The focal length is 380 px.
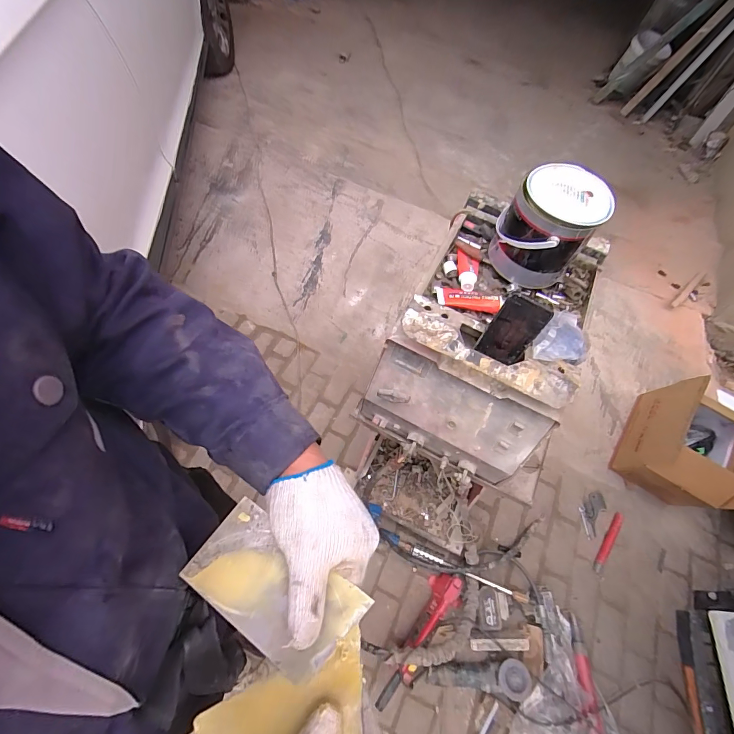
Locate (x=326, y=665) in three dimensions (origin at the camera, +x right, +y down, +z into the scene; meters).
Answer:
(-0.028, 0.216, 0.283)

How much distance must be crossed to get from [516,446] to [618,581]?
1.00 metres

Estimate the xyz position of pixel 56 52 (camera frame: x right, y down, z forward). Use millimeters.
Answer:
(-968, -988, 1194)

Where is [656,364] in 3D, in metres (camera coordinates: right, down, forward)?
(1.246, -0.016, 1.595)

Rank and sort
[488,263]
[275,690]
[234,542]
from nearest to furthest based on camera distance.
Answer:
[275,690] < [234,542] < [488,263]

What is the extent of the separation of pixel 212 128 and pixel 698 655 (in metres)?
2.92

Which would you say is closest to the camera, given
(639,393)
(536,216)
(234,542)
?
(234,542)

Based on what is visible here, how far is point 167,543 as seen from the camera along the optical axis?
298 mm

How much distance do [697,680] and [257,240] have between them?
2.12m

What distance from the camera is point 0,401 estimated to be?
170 mm

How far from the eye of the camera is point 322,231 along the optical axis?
189.1cm

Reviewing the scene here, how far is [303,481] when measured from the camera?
1.027 ft

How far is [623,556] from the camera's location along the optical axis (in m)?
1.34

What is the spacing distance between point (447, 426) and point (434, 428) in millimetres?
34

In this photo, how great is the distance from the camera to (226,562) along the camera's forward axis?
1.055 feet

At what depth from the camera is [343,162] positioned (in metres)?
2.08

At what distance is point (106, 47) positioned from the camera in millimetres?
1175

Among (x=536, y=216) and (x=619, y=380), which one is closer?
(x=536, y=216)

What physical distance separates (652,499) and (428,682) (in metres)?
1.05

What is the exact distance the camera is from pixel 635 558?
52.92 inches

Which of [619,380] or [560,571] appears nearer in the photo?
[560,571]

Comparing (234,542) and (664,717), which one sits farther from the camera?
(664,717)

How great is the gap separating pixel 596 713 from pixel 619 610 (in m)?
0.32
